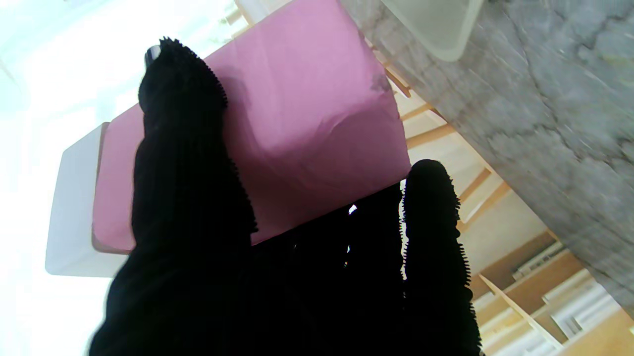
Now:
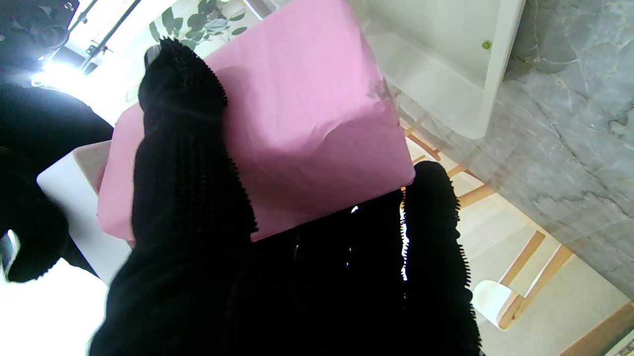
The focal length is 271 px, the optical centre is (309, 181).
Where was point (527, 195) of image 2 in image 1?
[484, 132]
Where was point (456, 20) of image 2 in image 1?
out of view
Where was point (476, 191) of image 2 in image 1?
[438, 129]
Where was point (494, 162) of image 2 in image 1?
[462, 100]
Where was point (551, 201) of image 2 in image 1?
[504, 138]
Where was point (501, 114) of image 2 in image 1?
[479, 41]
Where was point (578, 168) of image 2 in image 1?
[536, 100]
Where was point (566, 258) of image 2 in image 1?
[504, 193]
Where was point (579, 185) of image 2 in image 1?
[533, 118]
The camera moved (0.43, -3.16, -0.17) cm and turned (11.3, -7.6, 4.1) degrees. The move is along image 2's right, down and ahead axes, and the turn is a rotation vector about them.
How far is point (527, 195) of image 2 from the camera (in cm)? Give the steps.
Same point in image 1: (484, 132)
Lens distortion: small
Corrected for the turn = (484, 132) rotated by (-11.3, 7.6, -4.1) degrees = (533, 169)
Shift in y = 169 - 195 = -26 px
Pixels from centre = 169 - 181 = -12 px
Depth = (focal length * move down - pixels from centre * move ahead) / shift = (271 * (-3.16) - (-12) * (-0.17)) / (-26) = (-856.36 - 2.04) / (-26) = -858.4 / (-26) = 33.0 cm
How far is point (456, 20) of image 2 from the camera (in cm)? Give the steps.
Same point in image 1: out of view, so can't triangulate
Estimated depth ≈ 21.1 cm
